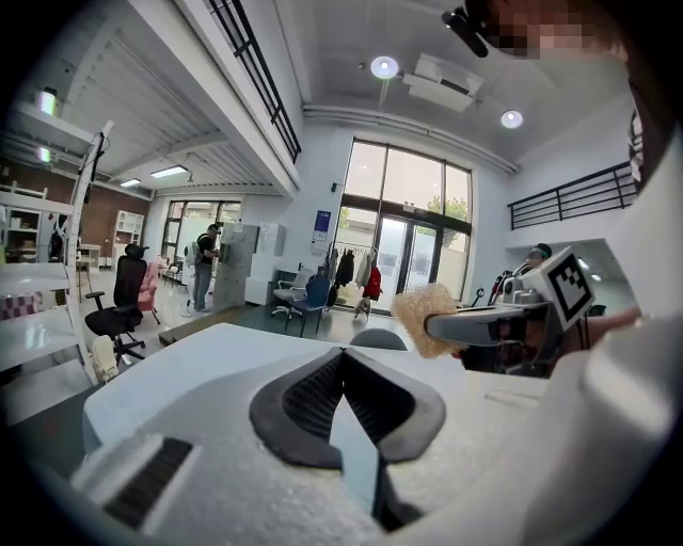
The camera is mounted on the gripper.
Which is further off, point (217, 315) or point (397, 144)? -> Point (397, 144).
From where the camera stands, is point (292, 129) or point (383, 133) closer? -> Point (292, 129).
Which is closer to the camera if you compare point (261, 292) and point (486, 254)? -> Point (261, 292).
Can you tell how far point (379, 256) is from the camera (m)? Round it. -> 3.7 meters.
